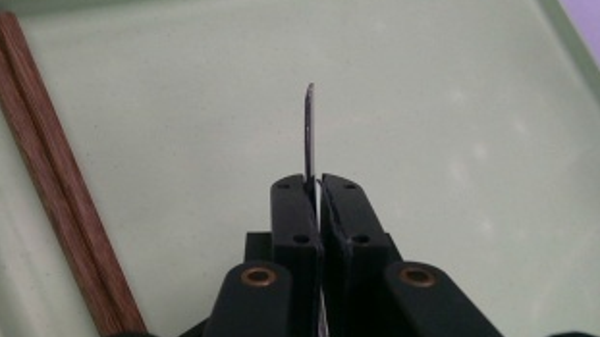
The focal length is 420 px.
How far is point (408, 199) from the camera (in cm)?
19.7
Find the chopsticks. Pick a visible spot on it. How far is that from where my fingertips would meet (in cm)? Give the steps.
Where the fingertips would meet: at (306, 214), depth: about 11.4 cm
Chopsticks: at (49, 172), depth: about 13.0 cm
Ahead = object depth - fingertip depth = 13.0 - 11.4 = 1.6 cm
Right of the fingertips: about -7.9 cm
Down from the fingertips: about -1.2 cm
Straight-line distance = sqrt(ahead^2 + right^2 + down^2) = sqrt(1.6^2 + (-7.9)^2 + (-1.2)^2) = 8.1 cm
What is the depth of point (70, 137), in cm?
14.1
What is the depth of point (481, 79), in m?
0.250
